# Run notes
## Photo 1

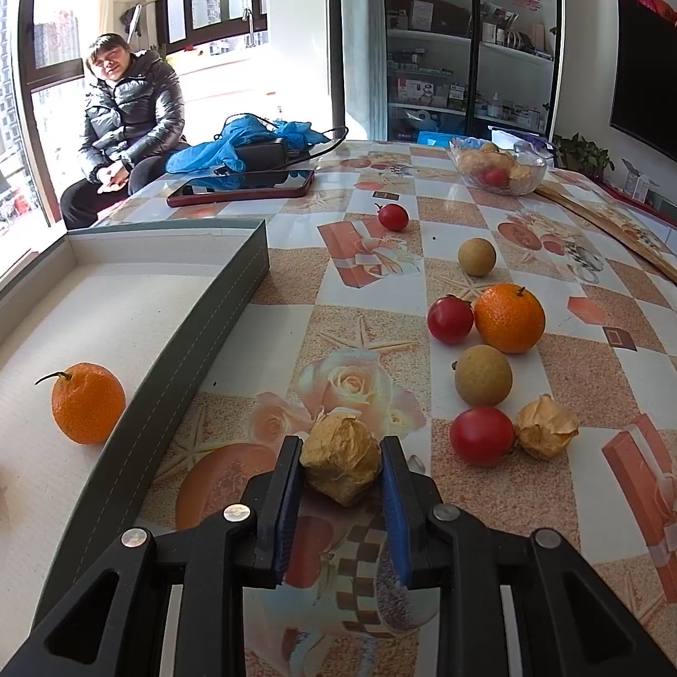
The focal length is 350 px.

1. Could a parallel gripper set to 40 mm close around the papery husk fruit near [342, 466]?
Yep.
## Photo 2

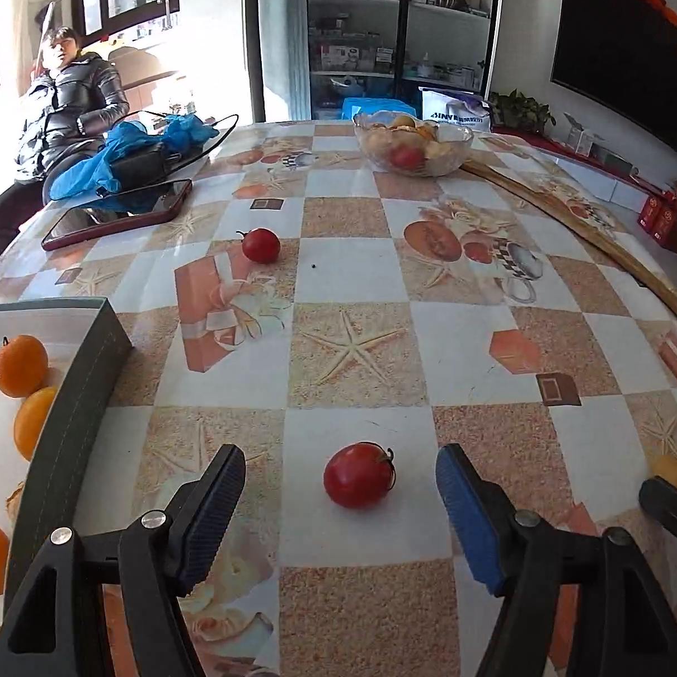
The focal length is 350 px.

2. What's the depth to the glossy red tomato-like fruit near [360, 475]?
I'd estimate 110 mm.
